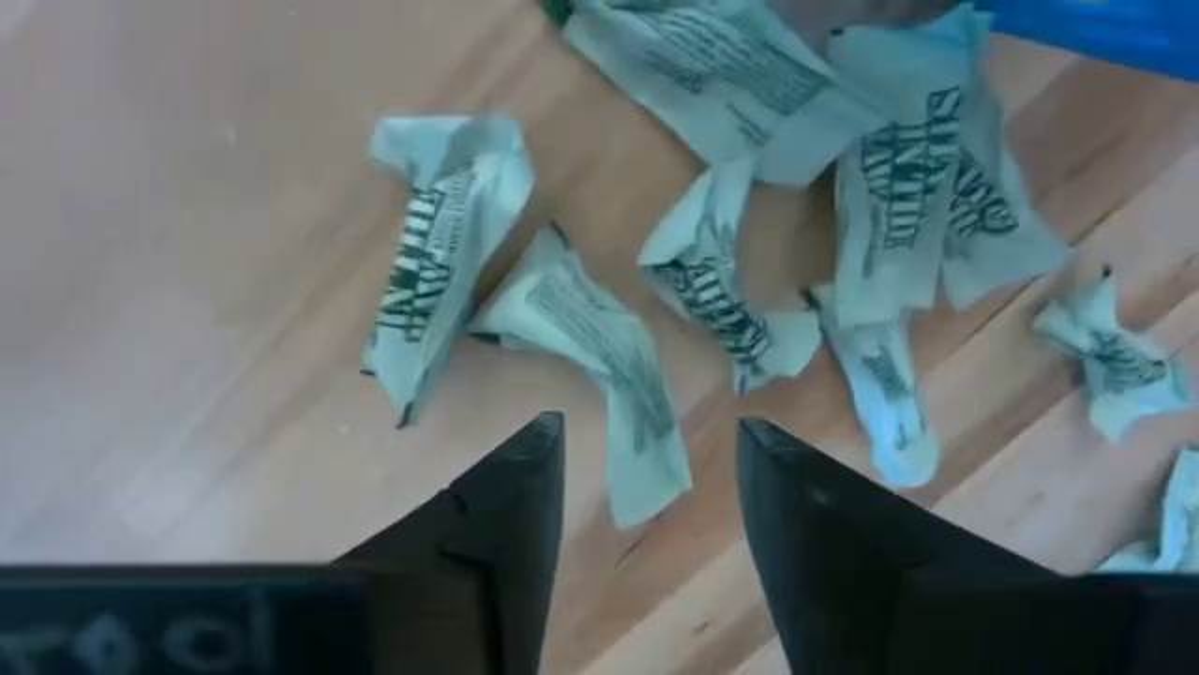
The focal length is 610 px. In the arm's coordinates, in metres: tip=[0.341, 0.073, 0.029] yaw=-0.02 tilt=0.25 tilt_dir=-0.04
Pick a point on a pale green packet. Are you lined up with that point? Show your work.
Pale green packet: at (459, 156)
Where the gripper would land: (642, 423)
Offset right in the picture: about -0.031 m
Offset up in the picture: about 0.050 m
Picture right, in the arm's axes = (cos(yaw), sin(yaw)) = (cos(-0.02), sin(-0.02)) = (1.000, -0.020)
Picture up, in the arm's axes = (-sin(yaw), cos(yaw)) = (0.020, 1.000)
Move = offset right * picture right + offset up * picture up = -0.031 * (1.000, -0.020) + 0.050 * (0.020, 1.000) = (-0.030, 0.051) m
Goal = tip + move = (0.341, 0.073) + (-0.030, 0.051) = (0.311, 0.124) m
Distance to move = sqrt((-0.030)^2 + 0.051^2) = 0.059 m
Lined up (within 0.02 m)? 0.059 >= 0.02, so no
